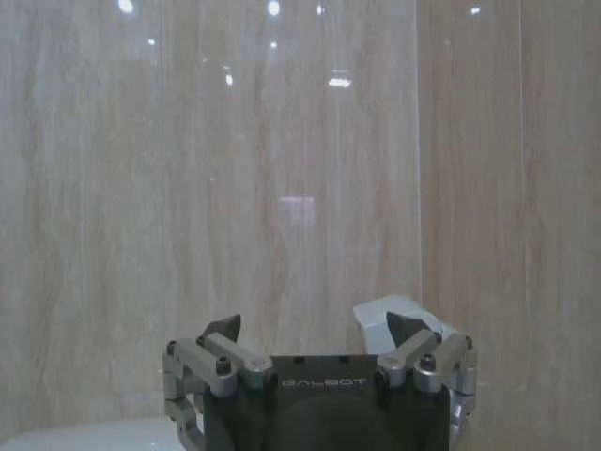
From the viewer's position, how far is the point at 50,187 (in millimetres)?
514

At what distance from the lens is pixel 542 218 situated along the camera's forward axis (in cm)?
31.4

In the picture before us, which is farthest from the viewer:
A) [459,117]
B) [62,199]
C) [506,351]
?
[62,199]

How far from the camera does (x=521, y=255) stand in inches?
13.51

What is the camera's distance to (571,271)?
283mm

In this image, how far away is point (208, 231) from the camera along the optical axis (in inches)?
20.69

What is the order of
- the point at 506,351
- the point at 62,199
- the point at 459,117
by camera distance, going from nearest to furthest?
the point at 506,351
the point at 459,117
the point at 62,199

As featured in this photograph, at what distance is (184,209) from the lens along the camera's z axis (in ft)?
1.726

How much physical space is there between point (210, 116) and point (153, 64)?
123mm

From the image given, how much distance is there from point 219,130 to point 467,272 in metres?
0.437

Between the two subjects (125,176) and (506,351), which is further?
(125,176)

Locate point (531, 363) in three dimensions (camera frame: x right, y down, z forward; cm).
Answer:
(25.1, 11.1, 33.4)

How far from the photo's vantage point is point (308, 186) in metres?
0.534

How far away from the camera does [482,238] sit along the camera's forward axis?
0.412 metres

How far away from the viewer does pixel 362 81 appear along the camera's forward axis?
1.804 feet

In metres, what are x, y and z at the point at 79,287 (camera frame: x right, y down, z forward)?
(-0.378, 0.074, 0.509)

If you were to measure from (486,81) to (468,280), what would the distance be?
0.678 feet

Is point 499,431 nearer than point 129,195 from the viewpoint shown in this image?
Yes

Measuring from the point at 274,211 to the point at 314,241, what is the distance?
78 mm

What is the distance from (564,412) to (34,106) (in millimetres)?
804

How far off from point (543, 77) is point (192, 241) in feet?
1.650

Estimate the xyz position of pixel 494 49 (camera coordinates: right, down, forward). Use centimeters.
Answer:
(23.8, -16.9, 37.7)
